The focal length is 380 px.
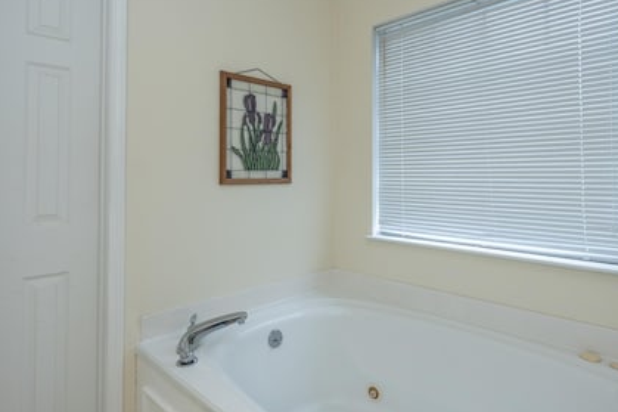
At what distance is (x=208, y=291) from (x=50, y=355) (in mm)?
601

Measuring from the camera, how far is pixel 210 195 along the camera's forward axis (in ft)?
6.13

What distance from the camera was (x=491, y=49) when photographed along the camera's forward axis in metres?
1.62

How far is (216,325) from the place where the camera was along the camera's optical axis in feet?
5.33

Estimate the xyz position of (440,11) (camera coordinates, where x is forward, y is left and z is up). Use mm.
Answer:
(1804, -673, 991)

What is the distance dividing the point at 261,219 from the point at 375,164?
713 millimetres

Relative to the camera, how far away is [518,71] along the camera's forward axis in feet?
5.02

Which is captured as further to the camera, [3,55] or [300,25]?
[300,25]

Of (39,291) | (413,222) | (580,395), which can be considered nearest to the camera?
(580,395)

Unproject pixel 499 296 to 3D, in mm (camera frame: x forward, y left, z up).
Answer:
(1605, -849, -396)

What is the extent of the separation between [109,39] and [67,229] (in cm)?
76

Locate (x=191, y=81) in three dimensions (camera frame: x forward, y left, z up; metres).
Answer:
(1.77, 0.52, 0.57)

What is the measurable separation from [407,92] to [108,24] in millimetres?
1403

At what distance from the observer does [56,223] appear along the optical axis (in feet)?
5.16

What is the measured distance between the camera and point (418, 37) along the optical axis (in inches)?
76.1

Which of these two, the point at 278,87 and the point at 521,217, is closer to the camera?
the point at 521,217

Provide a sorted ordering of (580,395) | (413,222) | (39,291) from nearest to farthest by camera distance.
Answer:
1. (580,395)
2. (39,291)
3. (413,222)

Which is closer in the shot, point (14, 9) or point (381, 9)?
point (14, 9)

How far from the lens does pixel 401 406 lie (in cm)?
173

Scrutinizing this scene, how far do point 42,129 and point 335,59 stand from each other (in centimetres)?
155

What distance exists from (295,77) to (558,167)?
4.67 ft

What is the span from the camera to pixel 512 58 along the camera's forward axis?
5.08ft

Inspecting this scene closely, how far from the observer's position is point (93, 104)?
5.28 feet
